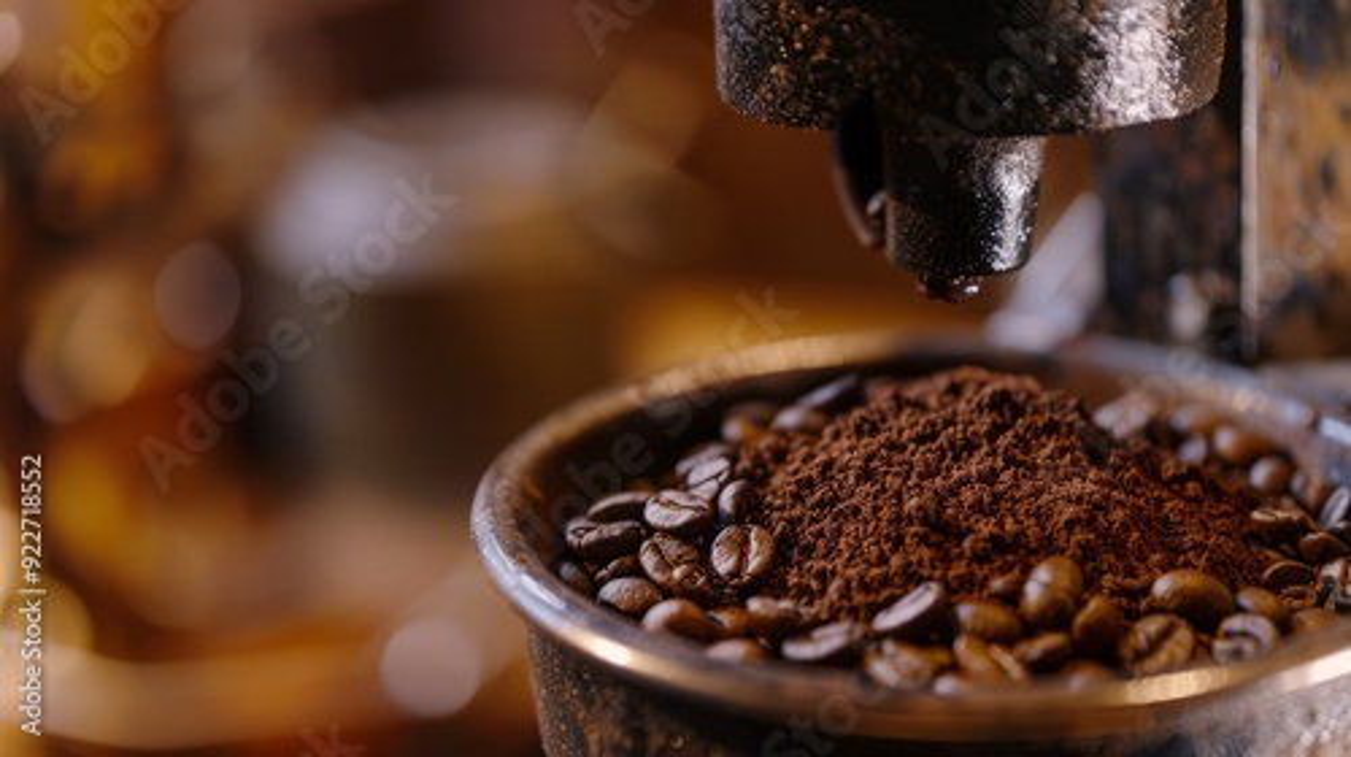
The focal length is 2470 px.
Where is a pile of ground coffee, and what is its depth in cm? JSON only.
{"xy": [987, 498], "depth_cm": 31.5}
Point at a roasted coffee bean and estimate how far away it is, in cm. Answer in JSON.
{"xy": [1192, 598], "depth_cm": 29.8}
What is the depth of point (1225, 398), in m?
0.359
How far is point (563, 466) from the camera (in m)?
0.345
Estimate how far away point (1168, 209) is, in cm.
39.6
